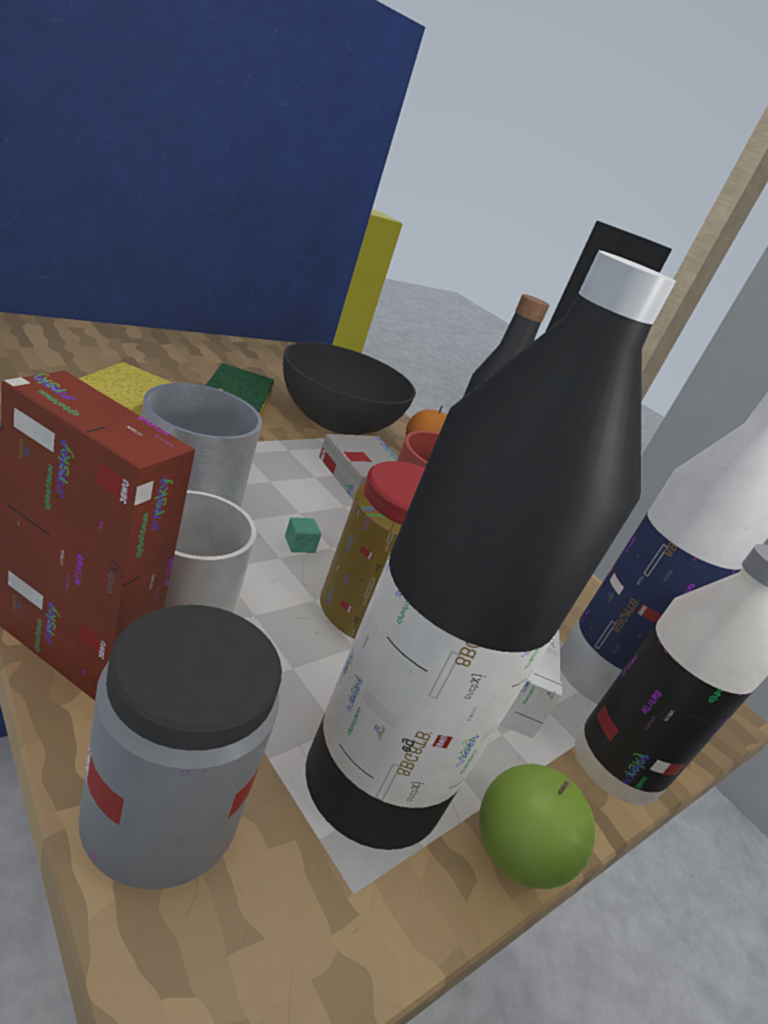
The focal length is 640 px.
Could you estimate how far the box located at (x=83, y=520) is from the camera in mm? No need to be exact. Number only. 319
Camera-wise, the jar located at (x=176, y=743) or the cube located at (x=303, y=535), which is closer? jar
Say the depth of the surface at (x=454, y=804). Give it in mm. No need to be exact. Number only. 390
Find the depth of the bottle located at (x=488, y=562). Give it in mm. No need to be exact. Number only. 254
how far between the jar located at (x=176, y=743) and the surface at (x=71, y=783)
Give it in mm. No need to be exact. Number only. 125
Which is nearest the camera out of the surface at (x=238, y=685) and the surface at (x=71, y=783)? surface at (x=238, y=685)
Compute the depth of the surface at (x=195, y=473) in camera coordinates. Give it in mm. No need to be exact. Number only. 486
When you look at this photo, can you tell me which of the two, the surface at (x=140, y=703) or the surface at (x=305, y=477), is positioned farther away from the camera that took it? surface at (x=305, y=477)
